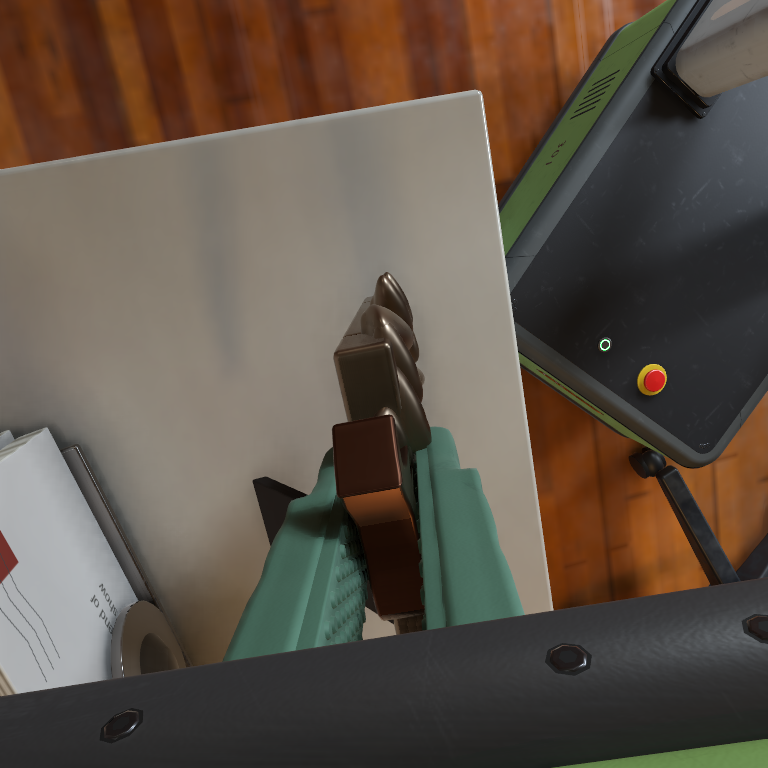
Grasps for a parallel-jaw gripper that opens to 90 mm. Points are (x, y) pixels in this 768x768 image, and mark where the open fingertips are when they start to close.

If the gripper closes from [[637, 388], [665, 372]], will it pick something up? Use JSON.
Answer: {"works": true}

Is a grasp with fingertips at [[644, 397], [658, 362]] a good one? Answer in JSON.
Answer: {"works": true}

